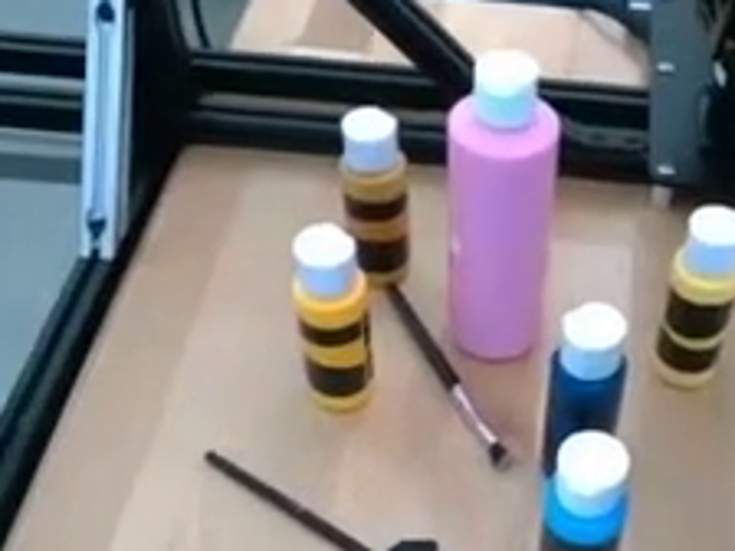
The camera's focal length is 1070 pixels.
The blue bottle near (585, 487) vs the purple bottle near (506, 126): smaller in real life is the blue bottle.
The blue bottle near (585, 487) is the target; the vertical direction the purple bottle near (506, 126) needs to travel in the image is down.
